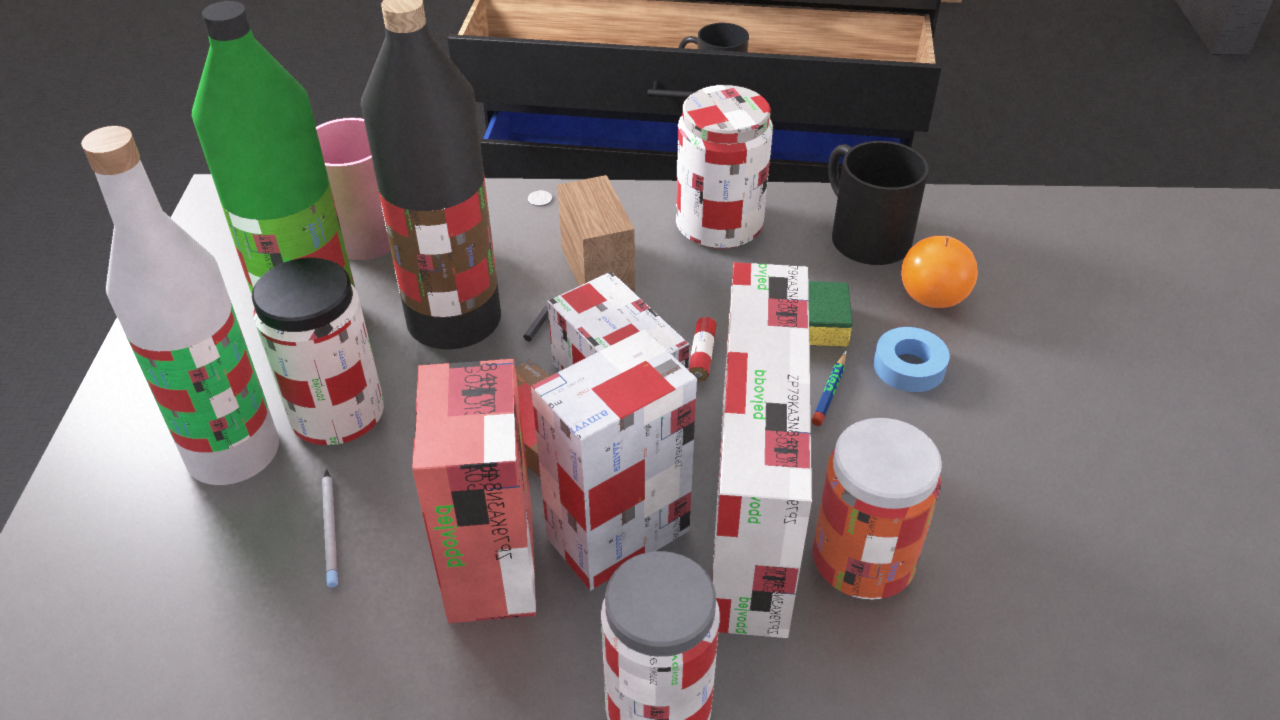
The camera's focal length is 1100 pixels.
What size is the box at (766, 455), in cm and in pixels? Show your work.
Physical span ≈ 27.0 cm
Edge pixels: (756, 635), (778, 265)
Span in the image = √((778 - 756)² + (635 - 265)²) = 371 px
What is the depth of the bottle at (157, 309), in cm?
73.3
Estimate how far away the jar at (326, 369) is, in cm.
89.7
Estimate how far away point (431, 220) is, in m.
0.890
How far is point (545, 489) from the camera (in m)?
0.794
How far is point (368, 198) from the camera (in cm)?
103.7
